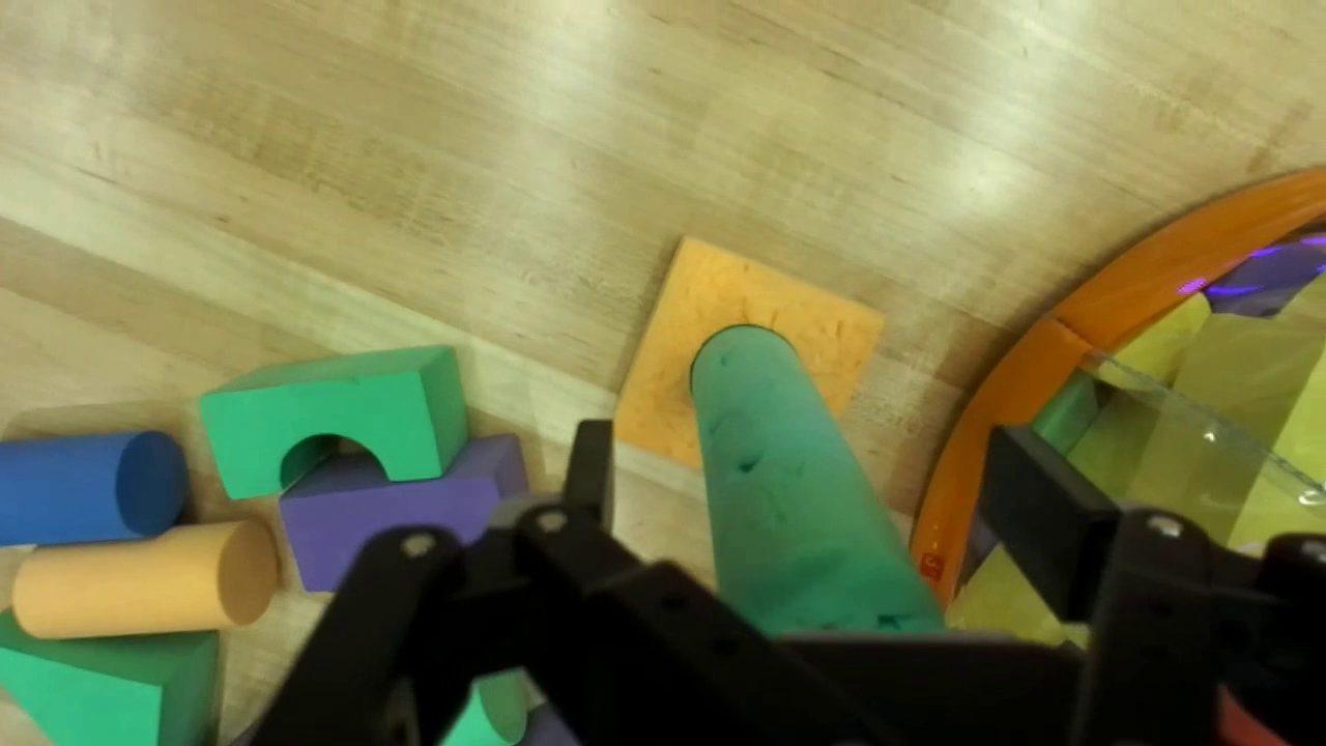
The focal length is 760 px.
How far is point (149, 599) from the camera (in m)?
0.264
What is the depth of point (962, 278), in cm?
26.9
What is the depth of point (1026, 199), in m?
0.261
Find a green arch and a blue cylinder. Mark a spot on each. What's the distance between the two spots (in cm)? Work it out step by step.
Green arch: at (333, 415), depth ≈ 24.5 cm
Blue cylinder: at (83, 488), depth ≈ 25.7 cm
Difference in the image plane ≈ 9.3 cm
Depth difference = 25.7 − 24.5 = 1.2 cm
Total distance = √(difference in the image plane² + depth difference²) = √(9.3² + 1.2²) = 9.4 cm
